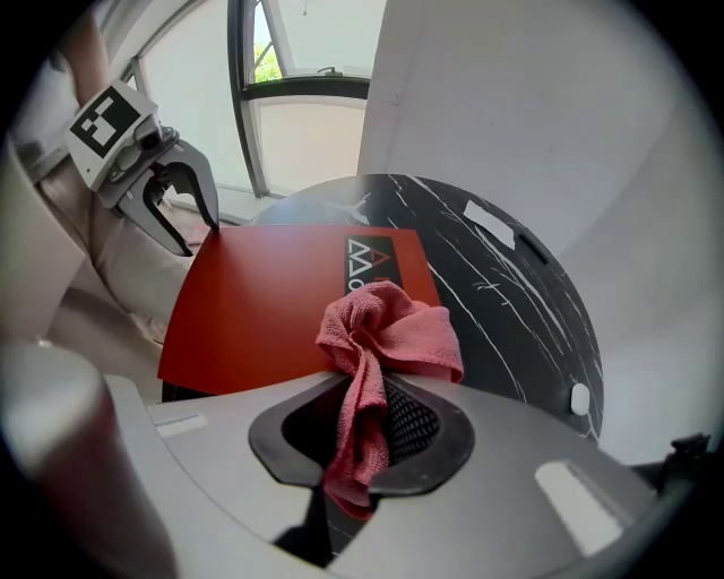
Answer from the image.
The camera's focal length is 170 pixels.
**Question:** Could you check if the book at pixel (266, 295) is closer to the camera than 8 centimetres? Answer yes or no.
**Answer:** No.

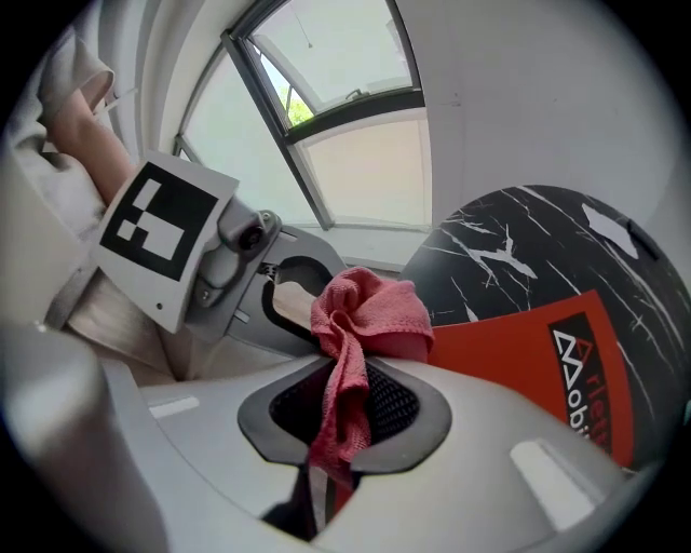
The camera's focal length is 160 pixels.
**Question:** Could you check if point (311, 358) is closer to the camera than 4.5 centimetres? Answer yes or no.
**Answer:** No.

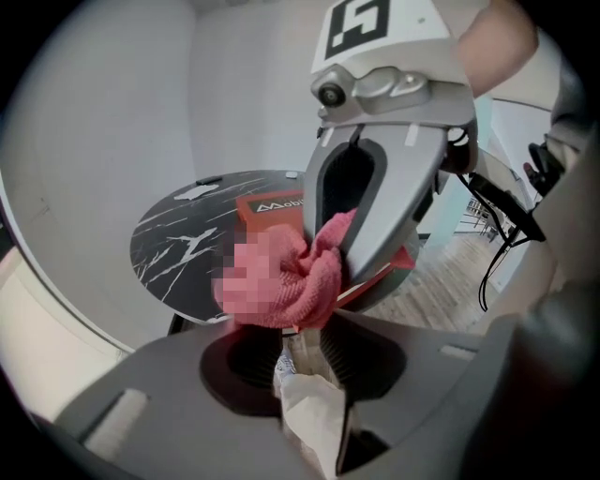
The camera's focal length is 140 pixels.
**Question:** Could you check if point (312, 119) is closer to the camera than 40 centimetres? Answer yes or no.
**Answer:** No.

